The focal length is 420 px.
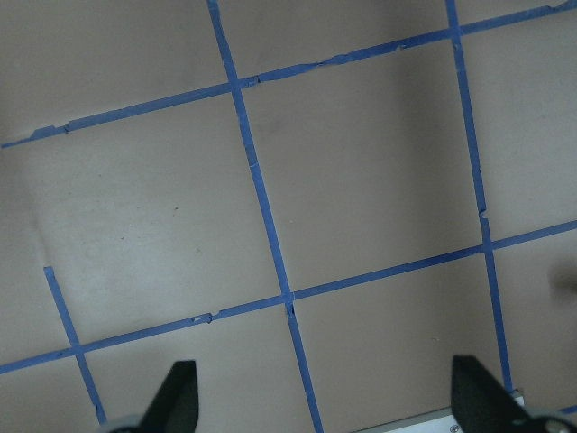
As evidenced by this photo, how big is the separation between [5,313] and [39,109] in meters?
0.23

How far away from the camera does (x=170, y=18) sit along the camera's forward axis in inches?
16.66

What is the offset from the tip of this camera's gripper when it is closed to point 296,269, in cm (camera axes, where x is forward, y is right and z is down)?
(31.7, -0.5, 0.2)

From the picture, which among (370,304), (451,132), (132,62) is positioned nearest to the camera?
(132,62)

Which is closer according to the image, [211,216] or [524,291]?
[211,216]

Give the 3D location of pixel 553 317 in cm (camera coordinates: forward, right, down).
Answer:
(50.6, 31.8, 12.2)

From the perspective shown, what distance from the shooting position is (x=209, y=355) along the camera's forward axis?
490 millimetres

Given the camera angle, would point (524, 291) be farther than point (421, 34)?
Yes

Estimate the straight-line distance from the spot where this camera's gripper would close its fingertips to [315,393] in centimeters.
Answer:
38.1

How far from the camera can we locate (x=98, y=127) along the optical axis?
0.44 metres

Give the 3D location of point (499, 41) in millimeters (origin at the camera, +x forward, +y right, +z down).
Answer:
(445, 222, -187)

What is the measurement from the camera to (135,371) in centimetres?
48.8

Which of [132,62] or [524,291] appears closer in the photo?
[132,62]

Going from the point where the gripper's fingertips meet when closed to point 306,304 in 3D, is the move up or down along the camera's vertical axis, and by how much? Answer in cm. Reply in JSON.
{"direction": "down", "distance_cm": 4.4}

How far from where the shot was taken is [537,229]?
48.5 centimetres

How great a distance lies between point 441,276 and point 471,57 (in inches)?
9.60

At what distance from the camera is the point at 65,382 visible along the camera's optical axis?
19.13 inches

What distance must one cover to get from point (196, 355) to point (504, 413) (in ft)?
1.41

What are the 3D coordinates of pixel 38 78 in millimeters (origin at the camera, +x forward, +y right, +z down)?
(426, -257, -141)

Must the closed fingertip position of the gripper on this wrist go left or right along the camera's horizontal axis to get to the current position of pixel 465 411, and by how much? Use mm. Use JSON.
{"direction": "right", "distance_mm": 44}

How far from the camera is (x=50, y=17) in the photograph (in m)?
0.42

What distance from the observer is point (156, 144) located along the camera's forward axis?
44.4cm

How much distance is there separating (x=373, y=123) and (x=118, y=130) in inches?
10.65

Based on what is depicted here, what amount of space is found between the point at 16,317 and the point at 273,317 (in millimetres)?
288

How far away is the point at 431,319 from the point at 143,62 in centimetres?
42.9

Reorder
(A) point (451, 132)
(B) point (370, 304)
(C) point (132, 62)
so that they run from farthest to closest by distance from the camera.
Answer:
(B) point (370, 304)
(A) point (451, 132)
(C) point (132, 62)

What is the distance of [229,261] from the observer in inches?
18.54
